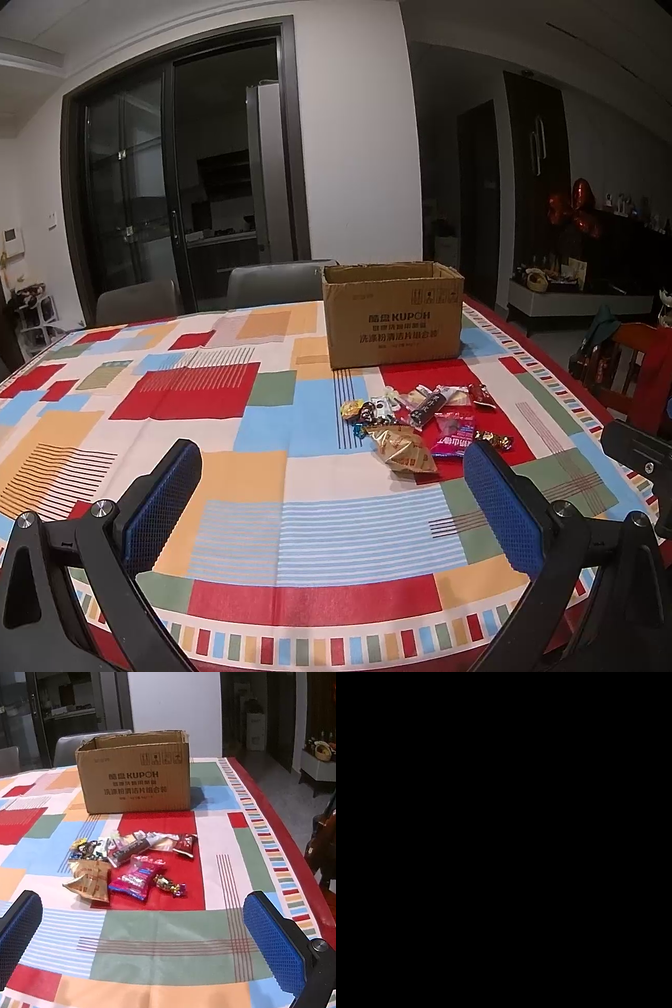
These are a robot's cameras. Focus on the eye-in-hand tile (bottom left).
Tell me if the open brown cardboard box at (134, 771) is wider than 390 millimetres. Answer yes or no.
No.
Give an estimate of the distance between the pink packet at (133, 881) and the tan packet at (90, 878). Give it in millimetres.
61 millimetres.
